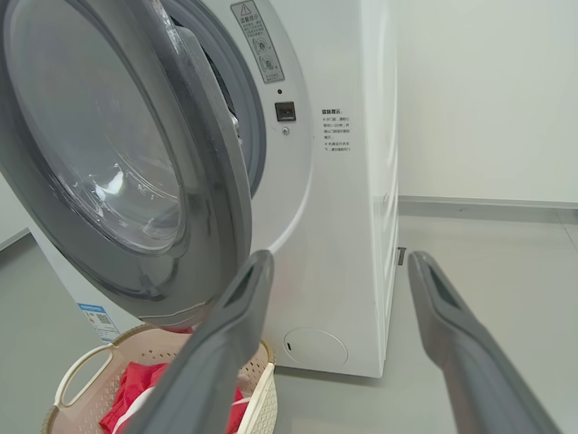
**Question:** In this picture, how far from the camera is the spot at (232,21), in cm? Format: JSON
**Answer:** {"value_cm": 36.2}

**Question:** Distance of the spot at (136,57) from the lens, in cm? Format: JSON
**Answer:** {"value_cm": 24.7}

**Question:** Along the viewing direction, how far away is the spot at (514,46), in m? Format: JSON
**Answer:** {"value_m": 0.712}

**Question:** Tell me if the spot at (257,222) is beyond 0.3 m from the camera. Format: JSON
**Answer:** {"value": true}

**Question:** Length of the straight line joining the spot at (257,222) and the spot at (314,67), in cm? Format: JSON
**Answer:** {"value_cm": 20.5}

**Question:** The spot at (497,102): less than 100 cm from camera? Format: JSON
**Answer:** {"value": true}

